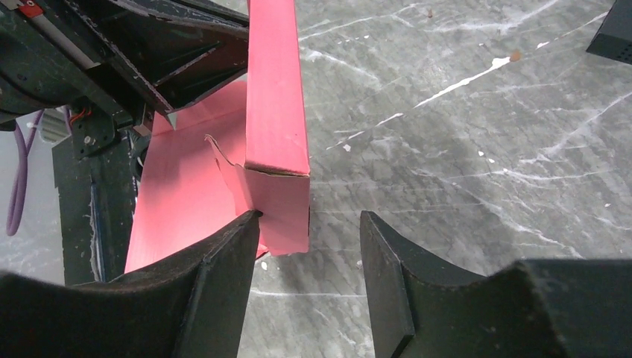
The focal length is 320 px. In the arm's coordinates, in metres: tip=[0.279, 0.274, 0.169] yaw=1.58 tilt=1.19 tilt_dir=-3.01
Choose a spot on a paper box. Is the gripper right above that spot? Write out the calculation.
Paper box: at (229, 126)
Spot straight below the gripper: (368, 247)
Offset right in the picture ≈ -0.082 m
Offset up in the picture ≈ 0.081 m
Picture right, in the arm's axes = (cos(yaw), sin(yaw)) = (cos(1.58), sin(1.58)) = (-0.009, 1.000)
Picture up, in the arm's axes = (-sin(yaw), cos(yaw)) = (-1.000, -0.009)
Move = offset right × picture right + offset up × picture up = -0.082 × (-0.009, 1.000) + 0.081 × (-1.000, -0.009) = (-0.080, -0.083) m
New position = tip + move = (0.279, 0.274) + (-0.080, -0.083) = (0.199, 0.191) m
Distance to move = √((-0.080)² + (-0.083)²) = 0.115 m
Lined up (within 0.02 m)? 0.115 ≥ 0.02, so no
